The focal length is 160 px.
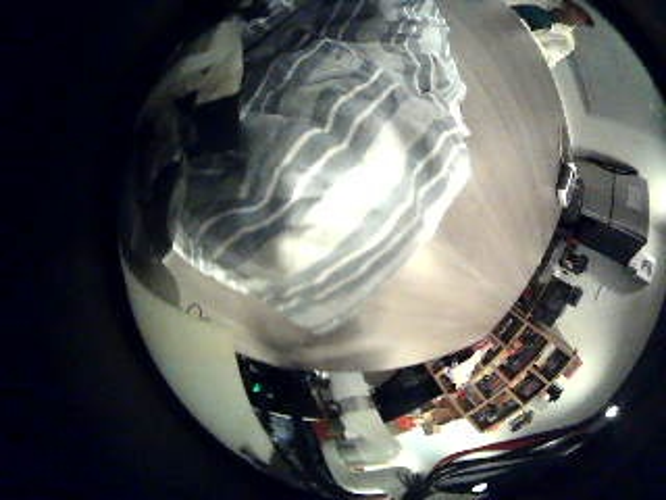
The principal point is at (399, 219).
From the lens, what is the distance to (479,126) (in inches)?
7.42

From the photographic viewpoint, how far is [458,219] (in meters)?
0.221

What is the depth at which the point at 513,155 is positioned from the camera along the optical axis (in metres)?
0.240

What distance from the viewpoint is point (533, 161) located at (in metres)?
0.282

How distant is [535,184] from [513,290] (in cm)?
38.6

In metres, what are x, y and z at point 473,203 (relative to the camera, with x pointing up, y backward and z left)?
(0.026, -0.225, -0.112)

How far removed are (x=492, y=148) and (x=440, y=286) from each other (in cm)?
24.2

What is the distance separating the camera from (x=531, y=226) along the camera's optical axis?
14.27 inches

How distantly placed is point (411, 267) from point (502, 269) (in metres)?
0.292

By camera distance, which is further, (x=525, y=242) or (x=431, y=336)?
(x=525, y=242)

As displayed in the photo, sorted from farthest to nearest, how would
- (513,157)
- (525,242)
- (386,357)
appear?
(525,242), (386,357), (513,157)

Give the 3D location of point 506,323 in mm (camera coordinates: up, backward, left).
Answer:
(-1301, -1480, -1340)

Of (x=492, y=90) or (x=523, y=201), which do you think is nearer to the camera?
(x=492, y=90)

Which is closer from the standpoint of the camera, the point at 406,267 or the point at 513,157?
the point at 406,267

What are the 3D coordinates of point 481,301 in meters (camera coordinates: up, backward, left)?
(-0.211, -0.351, -0.214)

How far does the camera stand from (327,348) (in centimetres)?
19.5

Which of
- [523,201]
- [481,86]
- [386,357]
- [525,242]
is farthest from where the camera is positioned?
[525,242]

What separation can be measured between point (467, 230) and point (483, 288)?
0.199 meters

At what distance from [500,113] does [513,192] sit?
15.3cm

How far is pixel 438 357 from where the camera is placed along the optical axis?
1.255 ft

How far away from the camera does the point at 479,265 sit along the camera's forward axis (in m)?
0.287

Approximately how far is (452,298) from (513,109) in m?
0.387

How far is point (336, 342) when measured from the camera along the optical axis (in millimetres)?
198
